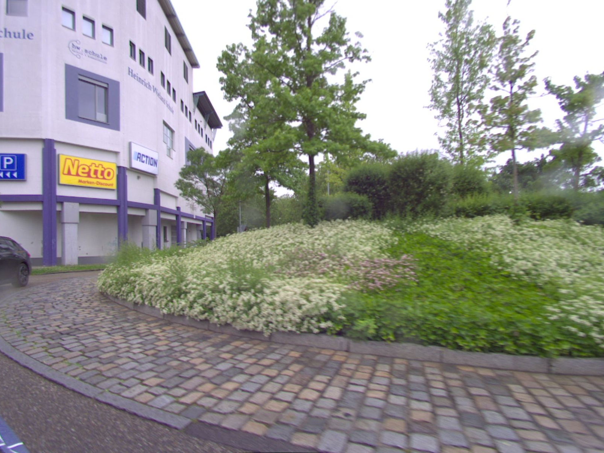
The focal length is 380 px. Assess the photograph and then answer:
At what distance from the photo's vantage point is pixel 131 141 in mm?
27801

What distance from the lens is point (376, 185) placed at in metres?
11.6

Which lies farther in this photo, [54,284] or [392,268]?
[54,284]

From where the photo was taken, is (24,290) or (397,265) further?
(24,290)

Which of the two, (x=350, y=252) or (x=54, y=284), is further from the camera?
(x=54, y=284)

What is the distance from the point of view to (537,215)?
898cm

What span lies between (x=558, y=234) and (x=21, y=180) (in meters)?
27.1

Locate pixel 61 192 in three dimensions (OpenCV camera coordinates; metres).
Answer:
(-15.35, -2.11, 23.33)

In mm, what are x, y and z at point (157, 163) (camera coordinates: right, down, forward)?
(-12245, -5203, 31353)

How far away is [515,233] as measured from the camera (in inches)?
281

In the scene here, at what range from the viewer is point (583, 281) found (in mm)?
4972

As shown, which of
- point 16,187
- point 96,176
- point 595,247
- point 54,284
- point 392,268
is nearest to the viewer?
point 392,268

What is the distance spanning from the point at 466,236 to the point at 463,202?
4671 millimetres

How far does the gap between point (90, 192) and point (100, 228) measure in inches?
135

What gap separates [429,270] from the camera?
5880 millimetres

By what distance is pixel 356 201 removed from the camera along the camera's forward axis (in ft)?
34.7

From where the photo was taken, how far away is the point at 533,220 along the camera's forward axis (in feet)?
24.4

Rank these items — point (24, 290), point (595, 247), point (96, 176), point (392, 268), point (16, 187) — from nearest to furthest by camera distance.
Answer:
point (392, 268)
point (595, 247)
point (24, 290)
point (16, 187)
point (96, 176)

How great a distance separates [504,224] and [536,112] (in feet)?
9.25

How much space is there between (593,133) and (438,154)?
232 inches

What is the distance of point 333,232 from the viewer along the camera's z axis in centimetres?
770

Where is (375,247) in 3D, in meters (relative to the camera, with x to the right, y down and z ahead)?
(1.23, 0.33, 6.38)

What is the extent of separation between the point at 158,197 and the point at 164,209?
2.81 meters
